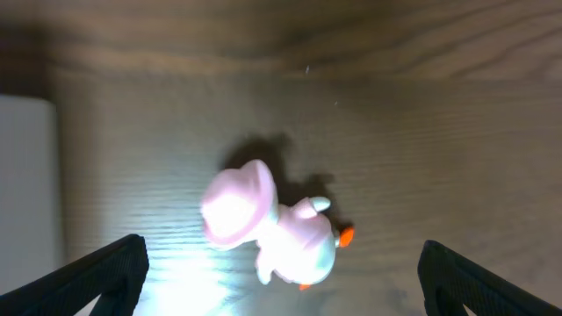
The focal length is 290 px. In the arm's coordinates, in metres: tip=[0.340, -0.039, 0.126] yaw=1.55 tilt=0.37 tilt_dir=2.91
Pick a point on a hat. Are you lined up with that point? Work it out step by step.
Hat: pixel (237, 202)
Spot straight below the gripper: (267, 201)
Error right in the image ≈ -0.019 m
Error up in the image ≈ 0.000 m
Image right, in the arm's axes = (cos(yaw), sin(yaw)) = (cos(1.55), sin(1.55)) = (0.021, 1.000)
Image up, in the arm's axes = (-sin(yaw), cos(yaw)) = (-1.000, 0.021)
Move = error right × image right + error up × image up = -0.019 × (0.021, 1.000) + 0.000 × (-1.000, 0.021) = (0.000, -0.019) m
Target = tip + move = (0.340, -0.039) + (0.000, -0.019) = (0.340, -0.058) m
Distance to move = √(0.000² + (-0.019)²) = 0.019 m
Lined up (within 0.02 m)? 0.019 < 0.02, so yes
